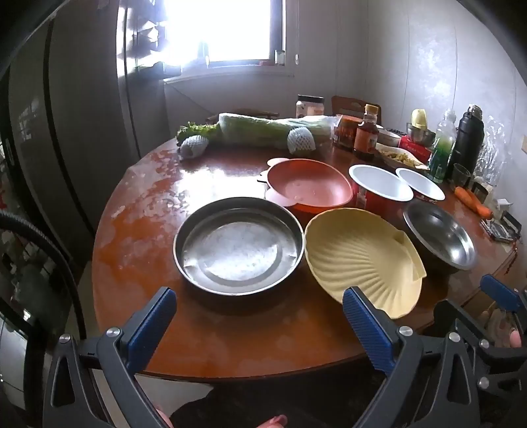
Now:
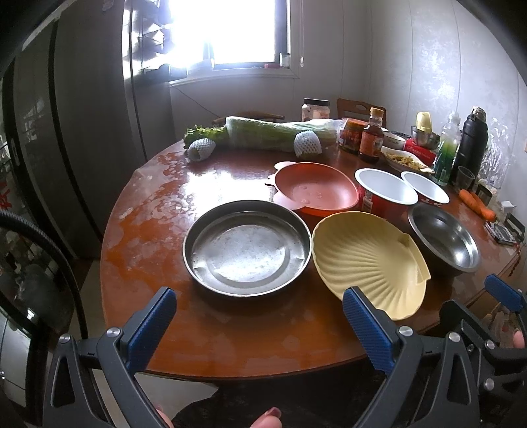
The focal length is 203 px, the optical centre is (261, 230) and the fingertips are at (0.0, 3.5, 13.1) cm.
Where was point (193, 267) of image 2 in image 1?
[183, 265]
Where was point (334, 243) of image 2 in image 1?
[328, 240]
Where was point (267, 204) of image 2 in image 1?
[259, 201]
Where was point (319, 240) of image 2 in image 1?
[312, 237]
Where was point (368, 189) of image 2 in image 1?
[362, 185]
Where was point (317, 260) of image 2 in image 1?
[310, 257]
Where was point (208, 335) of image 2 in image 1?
[201, 336]
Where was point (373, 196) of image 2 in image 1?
[367, 193]
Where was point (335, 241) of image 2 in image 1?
[328, 239]
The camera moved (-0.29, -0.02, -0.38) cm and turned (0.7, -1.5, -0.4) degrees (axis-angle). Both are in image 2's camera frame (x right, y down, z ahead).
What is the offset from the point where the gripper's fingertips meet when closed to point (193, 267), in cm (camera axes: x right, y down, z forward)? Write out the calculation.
Same point in image 1: (183, 265)
Lens distortion: small
Without the rotation = (183, 265) rotated by (-0.7, 1.5, 0.4) degrees = (189, 267)
Disparity in x = 189 - 193 = -4 px, too small to triangulate
Depth by eye: about 20.6 cm
Right of the camera: about -7.4 cm
Down from the camera: about 4.0 cm
Offset = (right, down, depth) - fingertips = (-7.4, 4.0, 20.6) - (0.0, 3.5, 13.1) = (-7.4, 0.5, 7.5) cm
Would the fingertips close on that exact spot? no
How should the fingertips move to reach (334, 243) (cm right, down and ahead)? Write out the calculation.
Same point in image 1: (328, 240)
Lens distortion: small
Without the rotation = (328, 240) rotated by (-0.7, 1.5, 0.4) degrees = (334, 243)
Disparity in x = 334 - 334 = 0 px, too small to triangulate
Depth by eye: about 22.7 cm
Right of the camera: about 8.6 cm
Down from the camera: about 1.6 cm
Offset = (right, down, depth) - fingertips = (8.6, 1.6, 22.7) - (0.0, 3.5, 13.1) = (8.6, -1.9, 9.6) cm
Would the fingertips close on that exact spot? no
